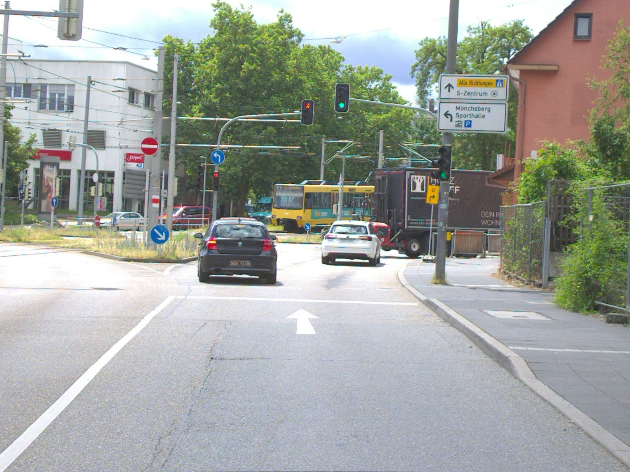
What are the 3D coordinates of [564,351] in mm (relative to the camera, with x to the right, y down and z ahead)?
(2712, 1246, 14691)

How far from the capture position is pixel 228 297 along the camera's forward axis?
23936 millimetres

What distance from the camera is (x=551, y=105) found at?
143 feet

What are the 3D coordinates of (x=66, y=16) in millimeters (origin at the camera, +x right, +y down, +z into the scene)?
(-5367, -4714, 29020)

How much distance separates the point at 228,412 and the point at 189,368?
2885 millimetres

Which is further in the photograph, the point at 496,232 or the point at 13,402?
the point at 496,232

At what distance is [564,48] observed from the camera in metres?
43.5

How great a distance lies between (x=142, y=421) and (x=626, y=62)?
29.9 metres

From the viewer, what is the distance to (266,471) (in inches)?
316

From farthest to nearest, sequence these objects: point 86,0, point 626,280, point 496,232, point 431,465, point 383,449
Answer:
point 496,232, point 86,0, point 626,280, point 383,449, point 431,465

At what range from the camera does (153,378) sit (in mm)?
12042

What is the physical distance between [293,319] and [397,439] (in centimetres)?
1051

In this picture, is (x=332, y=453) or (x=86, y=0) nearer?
(x=332, y=453)

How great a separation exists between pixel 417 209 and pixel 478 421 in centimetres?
4466

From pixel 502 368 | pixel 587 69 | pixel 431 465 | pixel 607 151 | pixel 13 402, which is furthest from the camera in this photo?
pixel 587 69

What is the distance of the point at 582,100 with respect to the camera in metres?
43.4

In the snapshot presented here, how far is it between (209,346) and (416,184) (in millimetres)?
40065

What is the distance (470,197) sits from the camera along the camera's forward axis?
55.8 metres

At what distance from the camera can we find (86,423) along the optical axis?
9599mm

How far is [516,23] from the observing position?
75.0m

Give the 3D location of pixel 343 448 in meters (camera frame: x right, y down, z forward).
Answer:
(0.19, 1.39, 8.86)

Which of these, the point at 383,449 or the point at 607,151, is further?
the point at 607,151

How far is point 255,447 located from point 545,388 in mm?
4144
